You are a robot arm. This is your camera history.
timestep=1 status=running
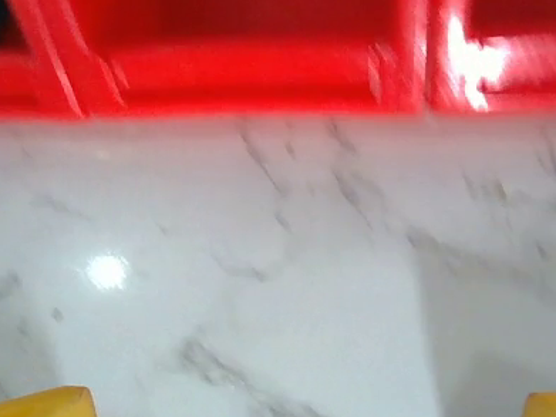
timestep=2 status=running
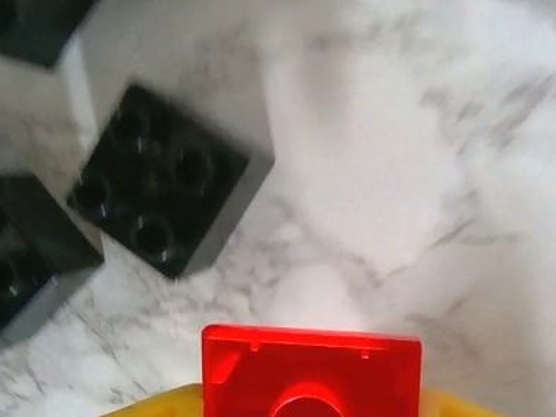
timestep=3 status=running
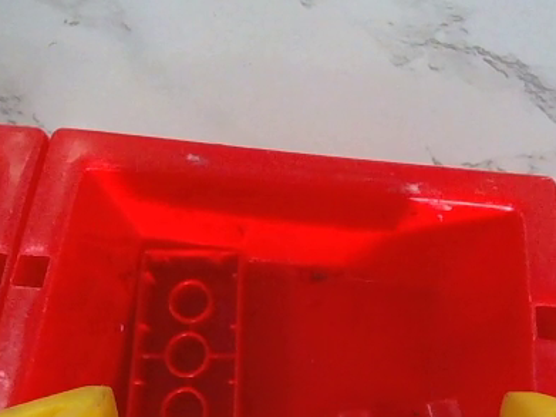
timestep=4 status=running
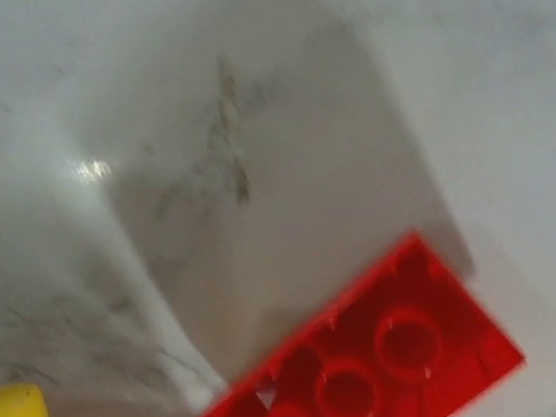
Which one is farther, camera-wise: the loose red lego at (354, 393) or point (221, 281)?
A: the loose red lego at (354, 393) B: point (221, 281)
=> B
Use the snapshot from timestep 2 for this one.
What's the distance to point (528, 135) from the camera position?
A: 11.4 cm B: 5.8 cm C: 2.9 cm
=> A
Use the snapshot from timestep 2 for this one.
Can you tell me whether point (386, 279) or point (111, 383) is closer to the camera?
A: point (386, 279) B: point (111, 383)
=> A
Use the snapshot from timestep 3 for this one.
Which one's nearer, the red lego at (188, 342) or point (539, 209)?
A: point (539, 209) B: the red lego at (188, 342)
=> A
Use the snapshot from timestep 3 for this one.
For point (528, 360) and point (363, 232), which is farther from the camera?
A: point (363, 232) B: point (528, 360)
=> A
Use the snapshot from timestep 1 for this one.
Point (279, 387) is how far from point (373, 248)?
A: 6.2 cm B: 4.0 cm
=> A
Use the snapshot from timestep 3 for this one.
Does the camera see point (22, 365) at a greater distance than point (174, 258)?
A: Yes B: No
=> B
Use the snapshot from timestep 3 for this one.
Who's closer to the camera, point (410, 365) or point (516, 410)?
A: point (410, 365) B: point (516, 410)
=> B
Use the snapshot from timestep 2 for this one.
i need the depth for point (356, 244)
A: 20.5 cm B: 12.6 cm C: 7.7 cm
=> B
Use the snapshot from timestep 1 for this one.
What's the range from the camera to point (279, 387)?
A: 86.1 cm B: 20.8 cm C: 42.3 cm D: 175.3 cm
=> B
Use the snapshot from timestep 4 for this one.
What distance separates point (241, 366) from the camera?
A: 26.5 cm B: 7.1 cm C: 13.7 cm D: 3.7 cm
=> C
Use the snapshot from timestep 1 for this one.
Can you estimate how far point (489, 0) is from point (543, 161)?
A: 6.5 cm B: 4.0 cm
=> A
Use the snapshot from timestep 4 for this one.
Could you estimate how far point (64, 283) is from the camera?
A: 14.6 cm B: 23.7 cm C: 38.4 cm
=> A
